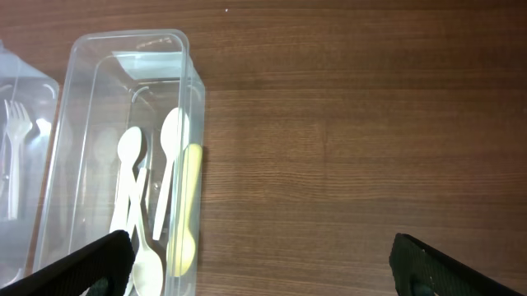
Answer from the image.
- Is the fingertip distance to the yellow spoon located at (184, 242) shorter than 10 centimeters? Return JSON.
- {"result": false}
